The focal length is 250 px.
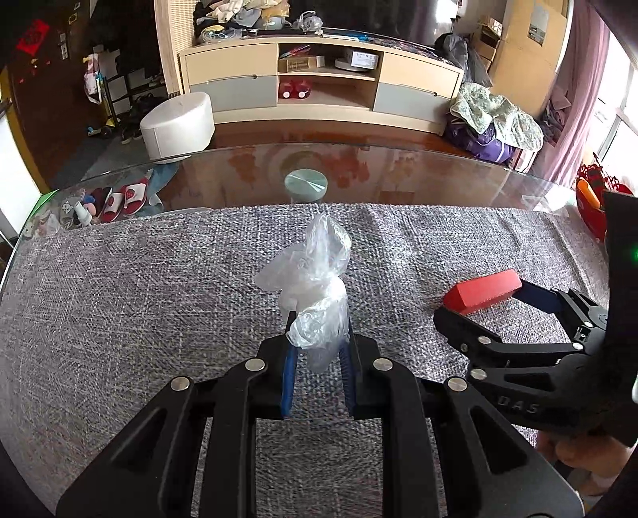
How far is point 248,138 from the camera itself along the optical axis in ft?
3.414

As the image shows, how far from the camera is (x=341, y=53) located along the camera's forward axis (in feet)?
3.207

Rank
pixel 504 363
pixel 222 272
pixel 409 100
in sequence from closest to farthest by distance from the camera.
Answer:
pixel 504 363, pixel 222 272, pixel 409 100

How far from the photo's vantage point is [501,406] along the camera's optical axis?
0.231 ft

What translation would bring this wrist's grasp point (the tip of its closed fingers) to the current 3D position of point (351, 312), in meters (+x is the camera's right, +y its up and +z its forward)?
(0.020, -0.002, 0.027)

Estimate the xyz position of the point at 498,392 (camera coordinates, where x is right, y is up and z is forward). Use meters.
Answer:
(0.075, -0.057, 0.071)

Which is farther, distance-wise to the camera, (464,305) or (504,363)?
(464,305)

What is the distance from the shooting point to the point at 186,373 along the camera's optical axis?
4.85 inches

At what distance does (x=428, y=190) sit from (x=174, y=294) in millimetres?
268

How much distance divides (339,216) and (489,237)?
160 millimetres

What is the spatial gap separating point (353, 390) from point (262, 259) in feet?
0.403

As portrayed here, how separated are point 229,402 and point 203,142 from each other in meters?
1.065

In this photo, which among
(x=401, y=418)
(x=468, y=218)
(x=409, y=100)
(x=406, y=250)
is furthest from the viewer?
(x=409, y=100)

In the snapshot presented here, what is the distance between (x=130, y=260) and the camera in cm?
16.3

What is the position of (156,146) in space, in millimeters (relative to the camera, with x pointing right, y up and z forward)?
(-634, 426, 723)

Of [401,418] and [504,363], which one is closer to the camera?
[401,418]

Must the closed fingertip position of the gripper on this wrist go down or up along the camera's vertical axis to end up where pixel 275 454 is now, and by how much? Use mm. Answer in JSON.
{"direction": "down", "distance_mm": 75}

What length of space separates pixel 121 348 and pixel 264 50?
49.24 inches

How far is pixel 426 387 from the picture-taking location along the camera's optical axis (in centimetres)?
7.0

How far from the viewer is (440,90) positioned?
1008 millimetres

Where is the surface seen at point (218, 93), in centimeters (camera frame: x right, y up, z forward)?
(-51.1, 81.7, 95.7)

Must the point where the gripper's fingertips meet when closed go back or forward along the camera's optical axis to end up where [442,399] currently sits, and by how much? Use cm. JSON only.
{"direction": "back", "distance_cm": 6.7}

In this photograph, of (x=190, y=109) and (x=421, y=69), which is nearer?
(x=190, y=109)

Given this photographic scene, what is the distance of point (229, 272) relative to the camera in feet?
0.548

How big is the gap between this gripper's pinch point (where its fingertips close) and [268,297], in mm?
45

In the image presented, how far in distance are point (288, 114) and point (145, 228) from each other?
1.194 meters

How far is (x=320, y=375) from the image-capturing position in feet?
0.434
